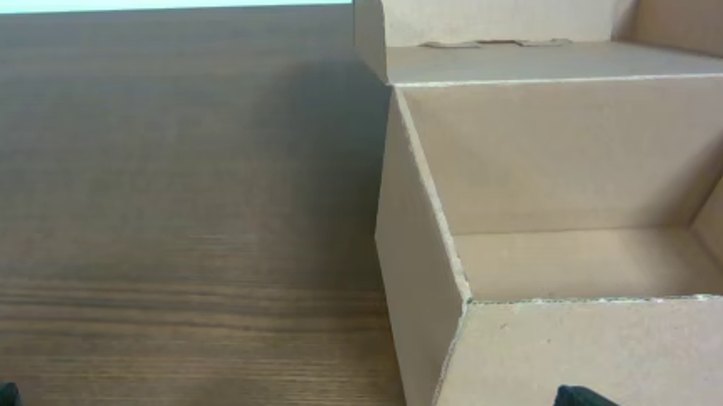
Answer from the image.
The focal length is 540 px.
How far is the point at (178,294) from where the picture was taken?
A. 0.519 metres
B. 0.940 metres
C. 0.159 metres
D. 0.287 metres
D
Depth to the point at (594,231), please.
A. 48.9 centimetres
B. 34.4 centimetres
B
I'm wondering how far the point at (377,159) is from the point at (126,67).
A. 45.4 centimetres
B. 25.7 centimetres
B
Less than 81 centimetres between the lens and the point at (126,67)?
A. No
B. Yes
B
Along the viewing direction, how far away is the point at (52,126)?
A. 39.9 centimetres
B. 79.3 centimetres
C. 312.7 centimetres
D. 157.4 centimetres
A
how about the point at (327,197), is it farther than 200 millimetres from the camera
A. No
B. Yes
B
